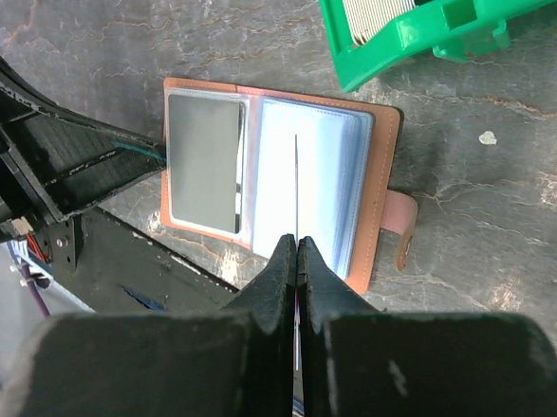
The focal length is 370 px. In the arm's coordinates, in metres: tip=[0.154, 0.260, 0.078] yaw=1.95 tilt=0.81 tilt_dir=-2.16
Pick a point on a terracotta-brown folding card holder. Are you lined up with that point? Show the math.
Terracotta-brown folding card holder: at (384, 208)
Going straight down, the gripper lands at: (357, 208)
Offset right in the picture ~ 0.015 m
Offset up in the picture ~ 0.002 m
Picture right, in the arm's axes = (cos(yaw), sin(yaw)) = (cos(1.95), sin(1.95)) = (-0.370, 0.929)
Picture up, in the arm's axes = (-sin(yaw), cos(yaw)) = (-0.929, -0.370)
Move = offset right * picture right + offset up * picture up = 0.015 * (-0.370, 0.929) + 0.002 * (-0.929, -0.370) = (-0.007, 0.013) m
Goal = tip + move = (0.154, 0.260) + (-0.007, 0.013) = (0.147, 0.273) m
Distance to move = sqrt((-0.007)**2 + 0.013**2) = 0.015 m
Lined up (within 0.02 m)? 0.015 < 0.02, so yes
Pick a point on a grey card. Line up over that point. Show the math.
Grey card: at (203, 126)
Going straight down, the gripper lands at: (357, 208)
Offset right in the picture ~ -0.105 m
Offset up in the picture ~ 0.043 m
Picture right, in the arm's axes = (cos(yaw), sin(yaw)) = (cos(1.95), sin(1.95)) = (-0.370, 0.929)
Picture up, in the arm's axes = (-sin(yaw), cos(yaw)) = (-0.929, -0.370)
Move = offset right * picture right + offset up * picture up = -0.105 * (-0.370, 0.929) + 0.043 * (-0.929, -0.370) = (-0.001, -0.113) m
Goal = tip + move = (0.154, 0.260) + (-0.001, -0.113) = (0.153, 0.147) m
Distance to move = sqrt((-0.001)**2 + (-0.113)**2) = 0.113 m
Lined up to begin with (within 0.02 m)? 0.113 >= 0.02, so no
